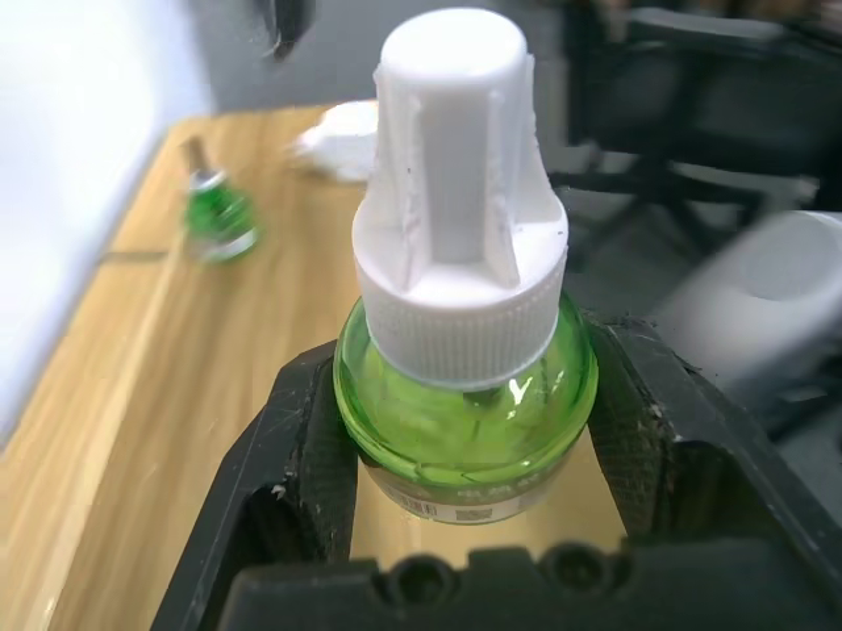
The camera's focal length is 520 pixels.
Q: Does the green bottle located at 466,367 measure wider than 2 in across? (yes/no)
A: No
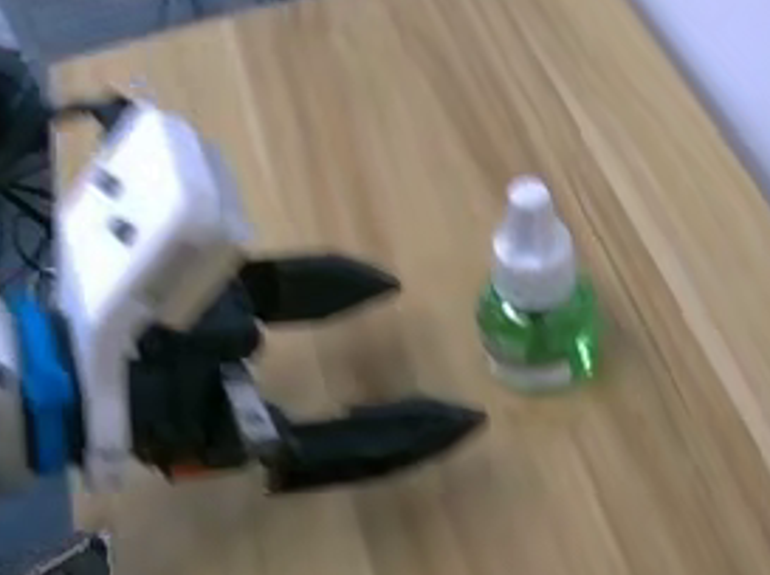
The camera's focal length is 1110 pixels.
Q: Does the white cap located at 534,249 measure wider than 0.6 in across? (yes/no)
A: Yes
